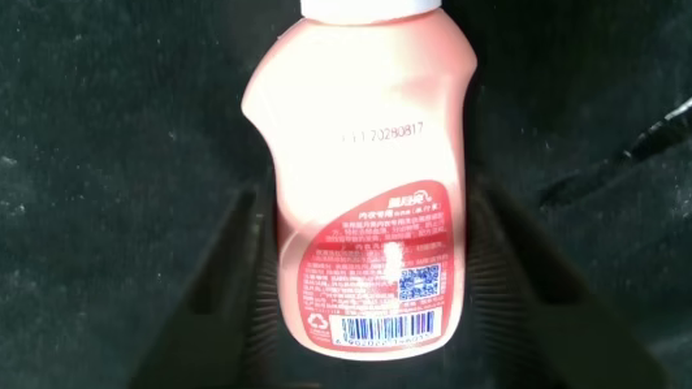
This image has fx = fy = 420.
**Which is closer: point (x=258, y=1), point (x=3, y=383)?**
When point (x=258, y=1) and point (x=3, y=383) are compared by distance to the camera, the closer is point (x=258, y=1).

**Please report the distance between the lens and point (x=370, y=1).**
The image puts point (x=370, y=1) at a depth of 80 millimeters.

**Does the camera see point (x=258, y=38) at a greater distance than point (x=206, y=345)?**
Yes.

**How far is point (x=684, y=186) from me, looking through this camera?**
The distance from the camera to point (x=684, y=186) is 131 millimeters.

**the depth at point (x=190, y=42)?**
The estimated depth of point (x=190, y=42) from the camera is 94 millimeters.

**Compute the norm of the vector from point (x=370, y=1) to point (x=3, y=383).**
distance from point (x=370, y=1) to point (x=3, y=383) is roughly 181 millimeters

